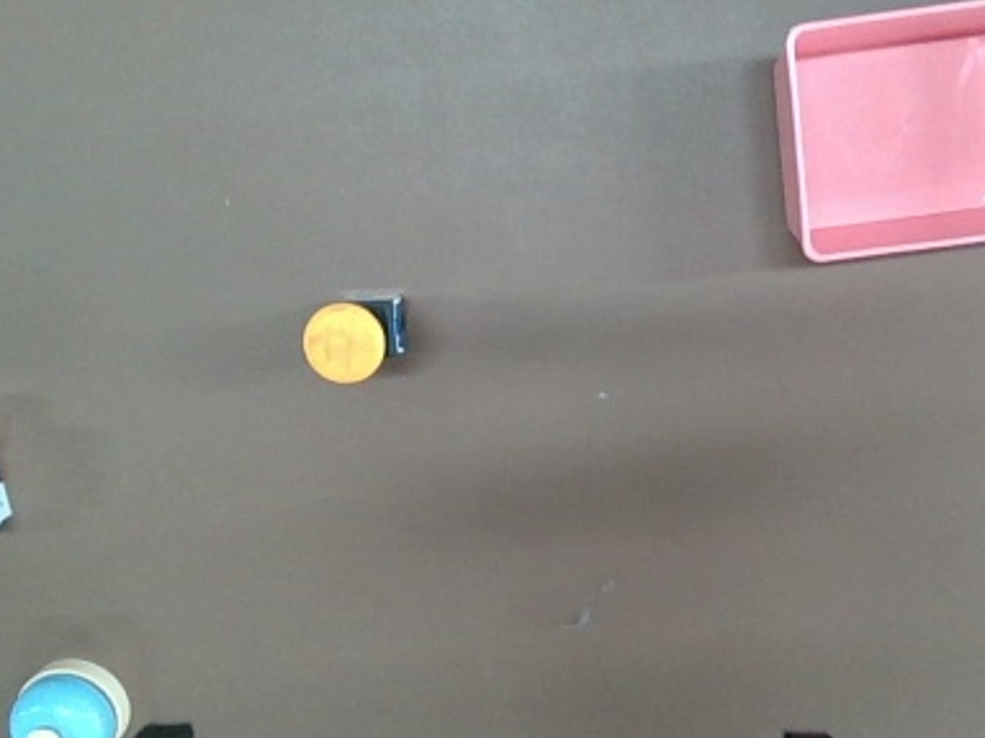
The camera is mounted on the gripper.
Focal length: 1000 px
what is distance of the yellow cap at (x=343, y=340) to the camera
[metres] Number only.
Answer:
0.476
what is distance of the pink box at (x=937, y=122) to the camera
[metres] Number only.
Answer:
0.525
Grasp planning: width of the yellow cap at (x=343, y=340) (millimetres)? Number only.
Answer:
38
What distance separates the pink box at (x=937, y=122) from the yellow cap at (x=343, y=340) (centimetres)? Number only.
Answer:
32.9
